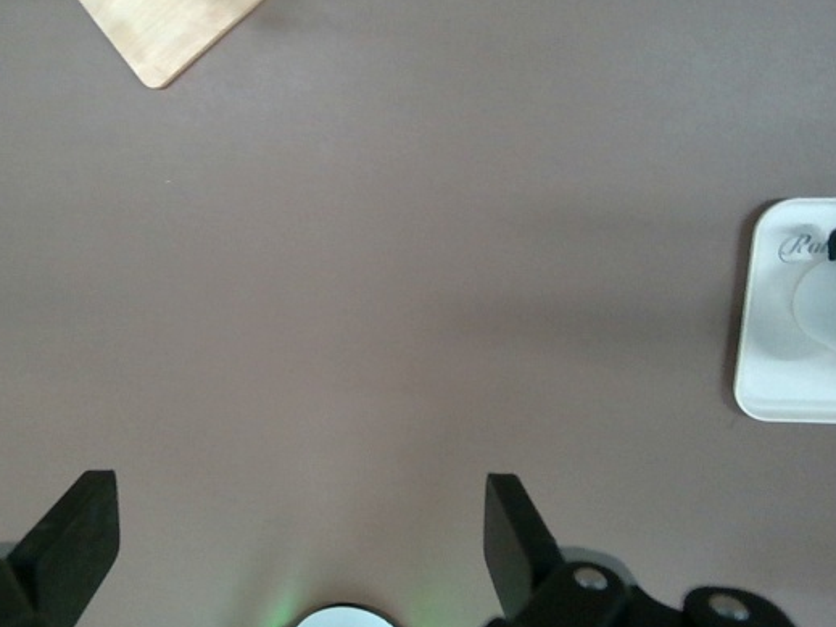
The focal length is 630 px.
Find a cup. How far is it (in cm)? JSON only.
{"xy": [823, 289], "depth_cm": 57.0}
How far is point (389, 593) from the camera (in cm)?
71.2
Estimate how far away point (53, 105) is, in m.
0.63
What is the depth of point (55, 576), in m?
0.12
